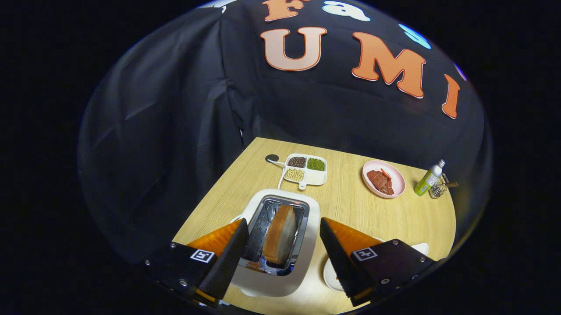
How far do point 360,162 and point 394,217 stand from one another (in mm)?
326

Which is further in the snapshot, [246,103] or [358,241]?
[246,103]

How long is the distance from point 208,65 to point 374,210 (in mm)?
1073

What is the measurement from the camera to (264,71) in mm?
625

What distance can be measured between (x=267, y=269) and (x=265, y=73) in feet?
2.897

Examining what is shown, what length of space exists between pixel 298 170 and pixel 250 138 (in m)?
0.591

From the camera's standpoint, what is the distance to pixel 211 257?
0.061m

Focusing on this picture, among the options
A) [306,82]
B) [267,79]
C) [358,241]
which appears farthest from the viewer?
[267,79]

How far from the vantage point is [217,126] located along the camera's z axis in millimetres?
770

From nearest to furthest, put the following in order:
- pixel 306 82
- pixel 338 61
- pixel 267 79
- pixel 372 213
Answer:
pixel 372 213, pixel 338 61, pixel 306 82, pixel 267 79

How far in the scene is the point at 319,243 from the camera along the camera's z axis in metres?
0.300

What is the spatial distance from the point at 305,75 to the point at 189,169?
0.846 m

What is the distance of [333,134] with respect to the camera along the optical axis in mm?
730

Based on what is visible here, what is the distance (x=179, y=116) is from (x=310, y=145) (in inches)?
29.88

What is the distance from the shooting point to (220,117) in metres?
0.762

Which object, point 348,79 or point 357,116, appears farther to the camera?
point 357,116

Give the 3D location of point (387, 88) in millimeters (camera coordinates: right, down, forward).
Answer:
(462, -384, 425)

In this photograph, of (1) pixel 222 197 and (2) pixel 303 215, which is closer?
(2) pixel 303 215

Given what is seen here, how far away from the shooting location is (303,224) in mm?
197

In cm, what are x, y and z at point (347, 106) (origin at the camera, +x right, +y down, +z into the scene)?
(30.3, -31.2, 59.4)

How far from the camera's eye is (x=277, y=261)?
0.130m

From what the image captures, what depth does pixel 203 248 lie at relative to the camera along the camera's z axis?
7.4 cm

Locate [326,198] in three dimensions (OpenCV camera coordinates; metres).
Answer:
(0.132, 0.128, 0.426)
